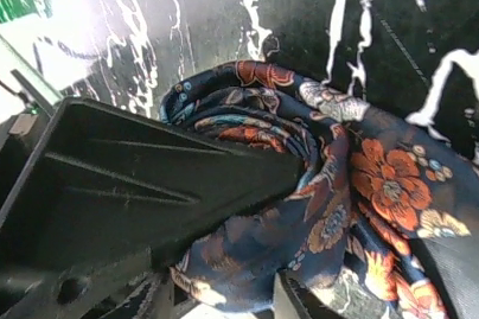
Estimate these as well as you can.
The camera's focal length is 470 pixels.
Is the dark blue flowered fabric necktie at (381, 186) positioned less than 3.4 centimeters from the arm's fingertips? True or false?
False
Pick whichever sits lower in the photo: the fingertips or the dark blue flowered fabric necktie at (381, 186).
The fingertips
